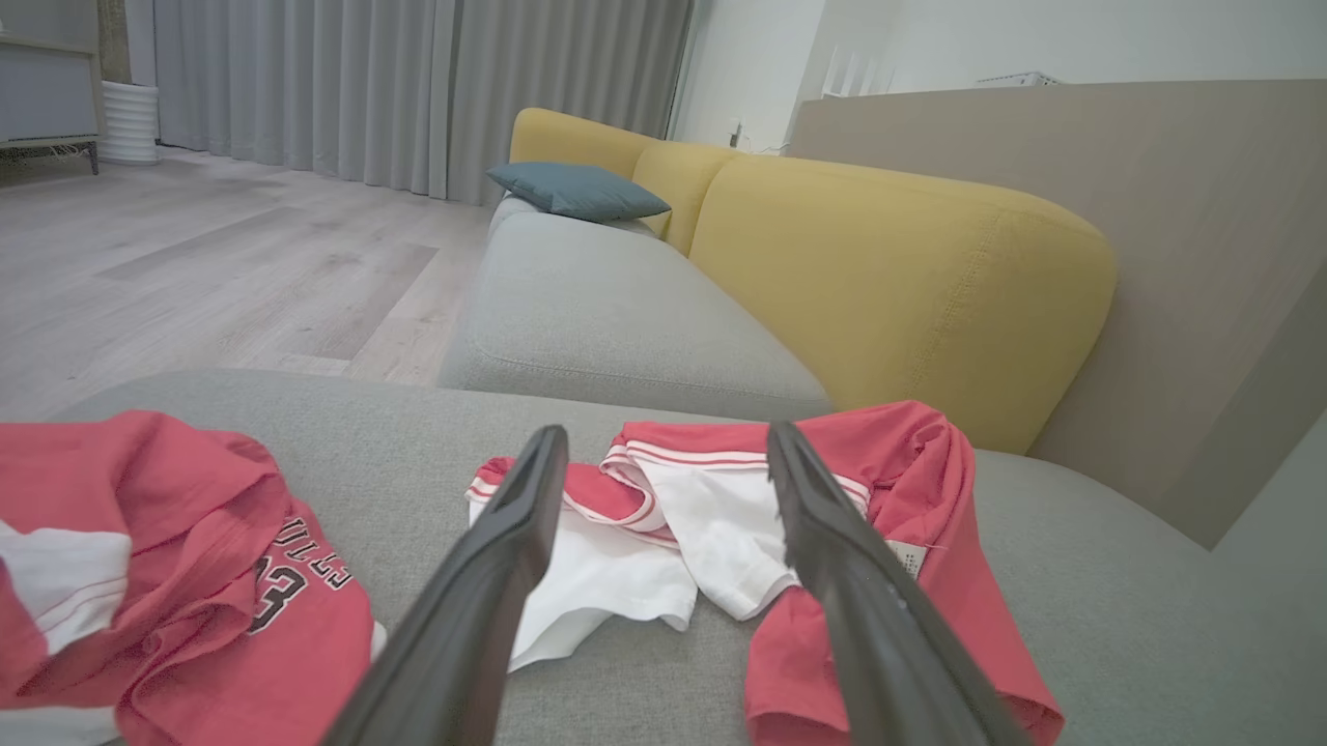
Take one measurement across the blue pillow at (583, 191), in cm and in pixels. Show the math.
Physical size ≈ 65.1 cm
Edges: (487, 172), (670, 209)
Size in pixels = √((670 − 487)² + (209 − 172)²) = 187 px
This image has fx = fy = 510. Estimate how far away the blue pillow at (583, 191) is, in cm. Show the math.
Distance = focal length × physical size ÷ size in pixels = 510 × 65.1 ÷ 187 = 177.5 cm
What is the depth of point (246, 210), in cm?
204.3
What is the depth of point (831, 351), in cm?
85.9
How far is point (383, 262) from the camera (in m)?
1.869
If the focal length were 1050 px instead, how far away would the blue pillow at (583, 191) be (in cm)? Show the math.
Distance = focal length × physical size ÷ size in pixels = 1050 × 65.1 ÷ 187 = 365.5 cm
